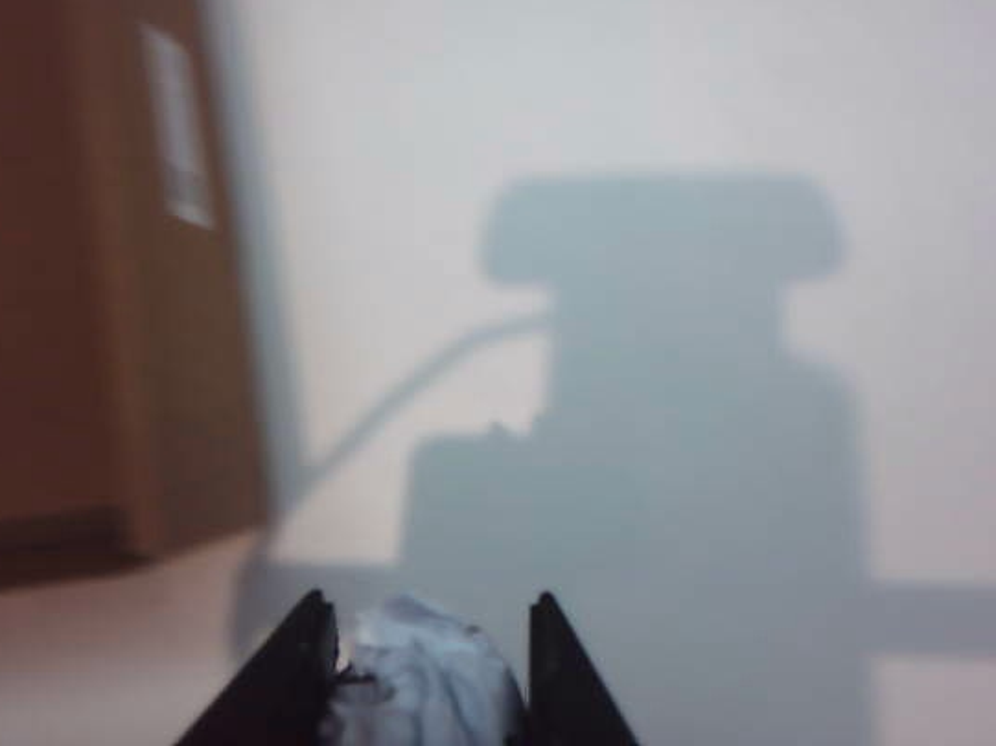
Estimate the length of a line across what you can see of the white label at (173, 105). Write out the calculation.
True size: about 4.4 cm
Edges: (163, 32), (191, 224)
Size in the image = sqrt((191 - 163)^2 + (224 - 32)^2) = 194 px
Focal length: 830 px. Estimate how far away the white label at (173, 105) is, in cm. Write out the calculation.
Depth = focal length * true size / size in the image = 830 * 4.4 / 194 = 18.8 cm
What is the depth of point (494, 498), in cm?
20.4
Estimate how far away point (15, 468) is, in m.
0.212
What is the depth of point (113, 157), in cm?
15.6
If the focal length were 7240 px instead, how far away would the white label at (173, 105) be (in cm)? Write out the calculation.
Depth = focal length * true size / size in the image = 7240 * 4.4 / 194 = 164.2 cm
